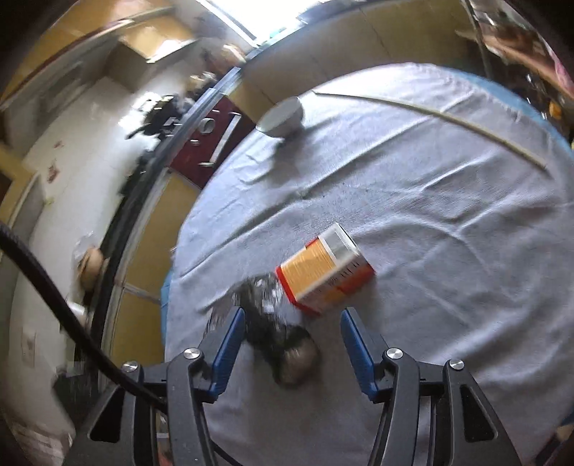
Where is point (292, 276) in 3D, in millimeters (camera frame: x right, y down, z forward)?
(2, 23, 209)

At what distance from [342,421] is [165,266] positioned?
63.2 cm

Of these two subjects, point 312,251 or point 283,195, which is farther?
point 283,195

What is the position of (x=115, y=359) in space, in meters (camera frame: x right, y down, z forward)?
(-0.481, 0.292, 0.409)

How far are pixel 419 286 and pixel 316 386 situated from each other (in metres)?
0.140

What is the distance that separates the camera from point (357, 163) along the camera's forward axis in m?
0.285

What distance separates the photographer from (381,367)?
71 millimetres

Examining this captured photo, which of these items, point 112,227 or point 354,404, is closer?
point 354,404

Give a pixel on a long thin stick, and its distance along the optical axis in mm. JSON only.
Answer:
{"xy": [433, 112], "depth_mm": 233}

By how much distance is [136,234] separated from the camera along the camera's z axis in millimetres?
536

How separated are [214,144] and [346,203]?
2.531ft

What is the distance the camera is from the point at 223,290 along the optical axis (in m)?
0.347

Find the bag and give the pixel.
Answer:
[276,323]

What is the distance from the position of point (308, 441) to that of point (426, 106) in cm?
48.0

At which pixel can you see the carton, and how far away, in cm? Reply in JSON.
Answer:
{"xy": [323, 274], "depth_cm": 19.2}

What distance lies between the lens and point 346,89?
39.9cm

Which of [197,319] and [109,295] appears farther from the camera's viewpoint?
[109,295]

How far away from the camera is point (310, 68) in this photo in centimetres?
97.9

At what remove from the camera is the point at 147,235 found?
0.565 m

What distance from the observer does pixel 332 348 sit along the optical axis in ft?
0.668
